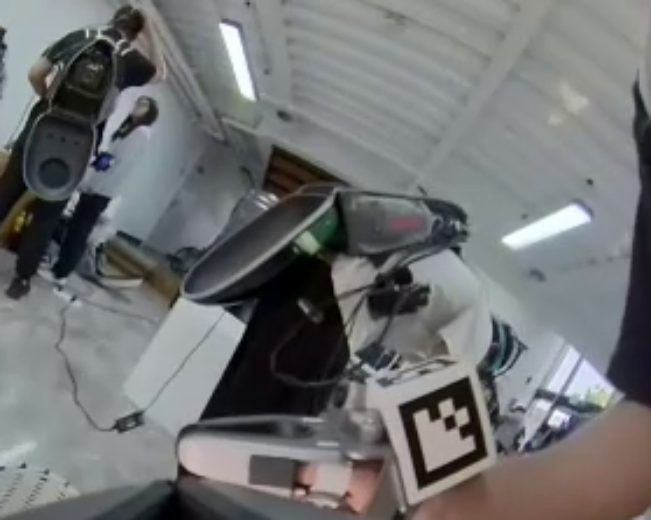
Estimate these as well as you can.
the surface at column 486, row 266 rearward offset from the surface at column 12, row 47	2.62 m
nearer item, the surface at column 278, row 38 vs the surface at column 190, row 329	The surface at column 190, row 329
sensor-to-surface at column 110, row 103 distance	1.46 m
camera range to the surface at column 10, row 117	2.15 m
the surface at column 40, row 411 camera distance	0.86 m
